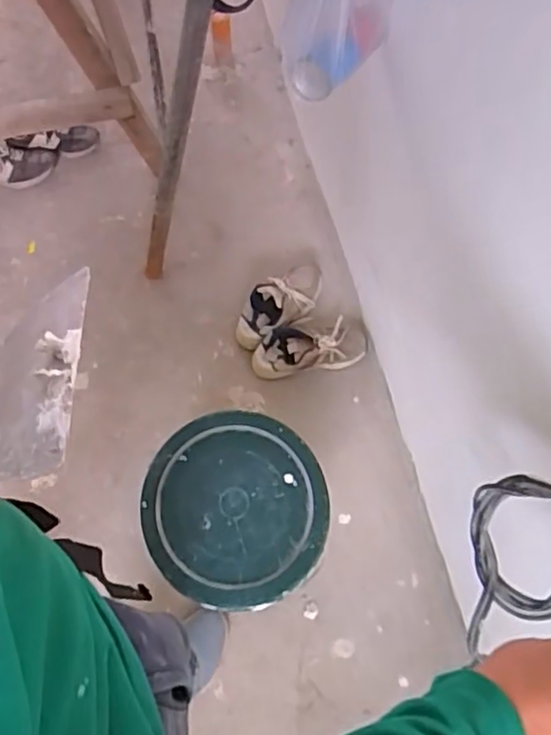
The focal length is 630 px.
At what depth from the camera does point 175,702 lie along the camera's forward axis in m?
0.567

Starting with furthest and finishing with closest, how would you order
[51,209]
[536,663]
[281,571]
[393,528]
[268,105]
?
1. [268,105]
2. [51,209]
3. [393,528]
4. [281,571]
5. [536,663]

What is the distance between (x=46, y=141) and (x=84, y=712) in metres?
1.684

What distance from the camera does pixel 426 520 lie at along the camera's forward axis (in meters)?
1.337

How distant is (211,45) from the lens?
1.879m

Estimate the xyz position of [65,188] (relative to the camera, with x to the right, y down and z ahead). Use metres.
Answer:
(-0.607, -0.518, 1.737)

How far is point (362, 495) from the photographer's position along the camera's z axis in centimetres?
138.5

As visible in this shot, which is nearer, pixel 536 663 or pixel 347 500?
pixel 536 663

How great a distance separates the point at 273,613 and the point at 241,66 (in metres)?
1.575

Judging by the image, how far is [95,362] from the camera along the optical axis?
5.063 ft

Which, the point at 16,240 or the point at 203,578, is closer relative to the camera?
the point at 203,578

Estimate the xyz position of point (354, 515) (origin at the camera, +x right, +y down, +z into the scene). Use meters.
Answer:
(0.160, 0.300, 1.374)

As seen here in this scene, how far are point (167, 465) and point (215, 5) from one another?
770 mm

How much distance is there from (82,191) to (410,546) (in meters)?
1.252

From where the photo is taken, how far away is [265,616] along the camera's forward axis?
1.318 meters

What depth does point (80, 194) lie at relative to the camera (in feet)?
5.678

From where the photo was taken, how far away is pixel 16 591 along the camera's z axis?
33.7 centimetres

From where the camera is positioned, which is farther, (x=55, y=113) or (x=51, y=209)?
(x=51, y=209)

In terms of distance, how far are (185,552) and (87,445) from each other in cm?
51.8

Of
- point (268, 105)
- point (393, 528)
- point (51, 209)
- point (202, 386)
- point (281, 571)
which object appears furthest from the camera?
point (268, 105)

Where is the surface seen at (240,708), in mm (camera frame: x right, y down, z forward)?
(-70, 618, 1244)

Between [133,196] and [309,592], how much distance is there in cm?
109.8

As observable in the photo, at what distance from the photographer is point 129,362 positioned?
1.542 metres
